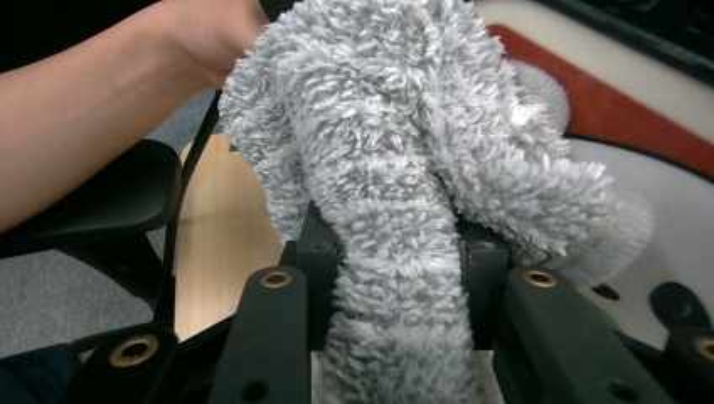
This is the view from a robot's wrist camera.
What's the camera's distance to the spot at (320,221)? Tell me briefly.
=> From the lens, the spot at (320,221) is about 89 millimeters away.
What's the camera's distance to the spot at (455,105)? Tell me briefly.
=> From the lens, the spot at (455,105) is about 84 millimeters away.
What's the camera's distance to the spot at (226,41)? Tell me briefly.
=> From the lens, the spot at (226,41) is about 202 millimeters away.
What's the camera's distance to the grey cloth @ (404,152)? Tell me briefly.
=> From the lens, the grey cloth @ (404,152) is about 85 millimeters away.
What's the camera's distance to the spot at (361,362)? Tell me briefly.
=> From the lens, the spot at (361,362) is about 75 millimeters away.
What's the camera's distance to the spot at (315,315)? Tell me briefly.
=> From the lens, the spot at (315,315) is about 81 millimeters away.
